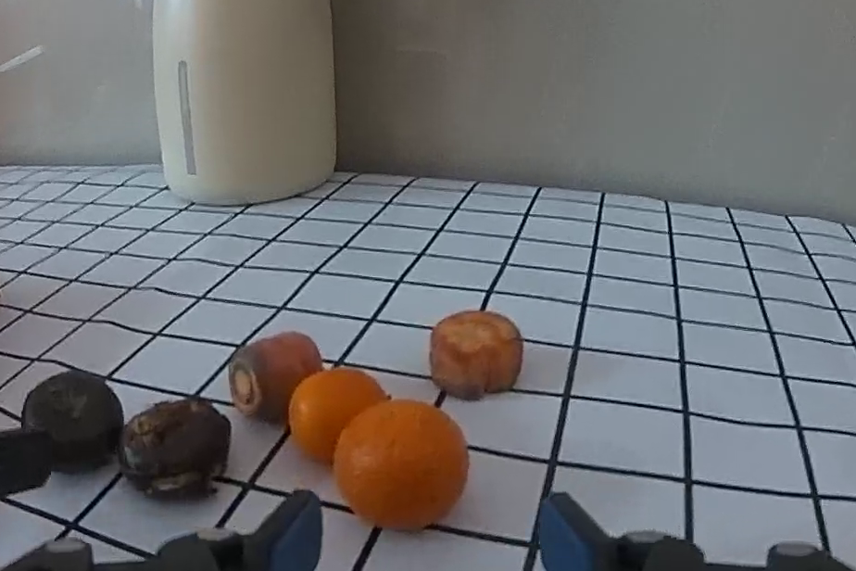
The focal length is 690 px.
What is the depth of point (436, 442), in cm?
19.4
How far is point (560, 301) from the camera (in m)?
0.337
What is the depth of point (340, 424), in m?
0.218
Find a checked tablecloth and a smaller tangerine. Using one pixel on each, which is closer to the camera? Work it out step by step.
Checked tablecloth: at (774, 362), depth ~ 28.5 cm
Smaller tangerine: at (332, 411), depth ~ 21.8 cm
Comparison: 21.8 < 28.5
Closer to the camera: smaller tangerine
